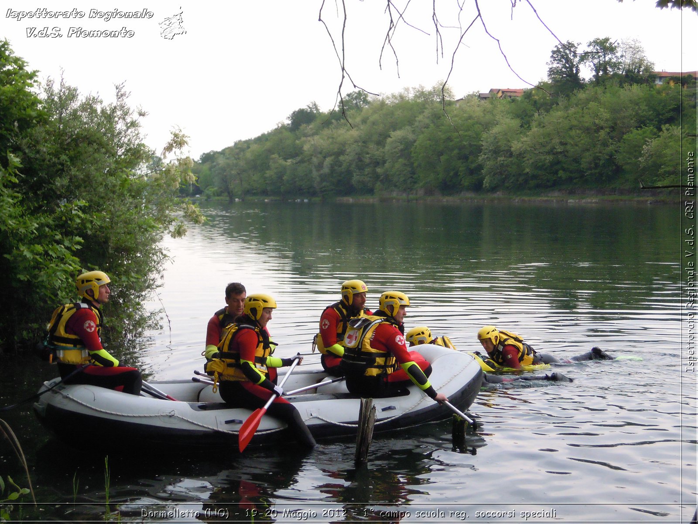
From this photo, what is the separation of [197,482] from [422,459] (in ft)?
7.36

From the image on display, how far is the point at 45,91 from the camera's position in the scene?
1141cm

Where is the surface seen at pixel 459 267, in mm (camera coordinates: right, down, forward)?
(3425, 182, 20672)

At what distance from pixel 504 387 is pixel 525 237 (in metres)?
21.1

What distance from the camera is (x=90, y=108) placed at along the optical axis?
37.3ft

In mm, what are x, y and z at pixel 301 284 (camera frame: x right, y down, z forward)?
(-1279, 613, 17875)

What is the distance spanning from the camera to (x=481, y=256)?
76.4 ft

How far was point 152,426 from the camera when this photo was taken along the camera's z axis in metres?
6.65

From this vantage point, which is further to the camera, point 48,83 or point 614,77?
point 614,77

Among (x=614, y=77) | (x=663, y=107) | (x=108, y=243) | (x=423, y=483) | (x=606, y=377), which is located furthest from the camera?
(x=614, y=77)

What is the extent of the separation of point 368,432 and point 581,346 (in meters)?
5.75

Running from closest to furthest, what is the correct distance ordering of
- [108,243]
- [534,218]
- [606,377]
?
[606,377] < [108,243] < [534,218]

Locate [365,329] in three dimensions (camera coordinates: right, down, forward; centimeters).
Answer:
(18, 75, 734)

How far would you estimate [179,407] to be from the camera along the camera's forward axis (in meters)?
6.88

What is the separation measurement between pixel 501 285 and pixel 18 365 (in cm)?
1140

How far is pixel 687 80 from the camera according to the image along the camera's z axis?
12.8 ft

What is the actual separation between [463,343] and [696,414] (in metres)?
4.28

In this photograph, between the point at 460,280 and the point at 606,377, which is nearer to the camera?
the point at 606,377

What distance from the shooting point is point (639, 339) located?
1128cm

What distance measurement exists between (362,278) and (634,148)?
4582 cm

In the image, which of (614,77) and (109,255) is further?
(614,77)

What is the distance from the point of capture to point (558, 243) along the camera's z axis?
26734 mm

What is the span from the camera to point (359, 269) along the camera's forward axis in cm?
2052
